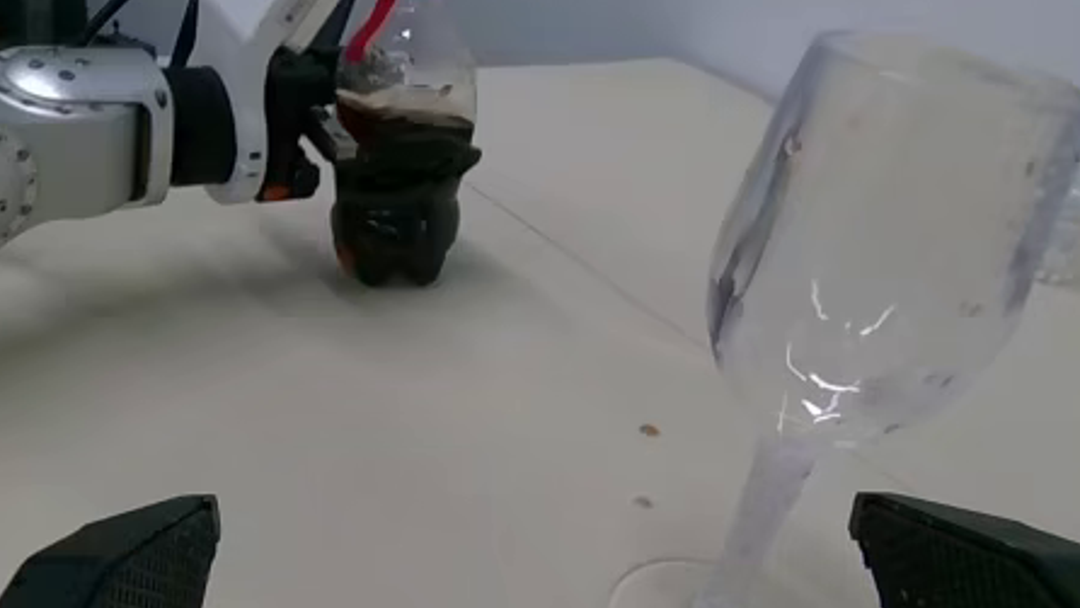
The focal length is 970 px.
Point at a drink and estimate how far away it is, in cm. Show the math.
Position in the image: (403, 124)
Opposite edges: (337, 114), (475, 108)
Span in pixels = √((475 − 337)² + (114 − 108)²) = 138 px
Real span ≈ 6.2 cm
Depth = focal length × real span ÷ span in pixels = 970 × 6.2 ÷ 138 = 43.6 cm
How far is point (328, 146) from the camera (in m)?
0.413
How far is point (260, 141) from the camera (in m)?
0.400
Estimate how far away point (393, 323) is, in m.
0.450
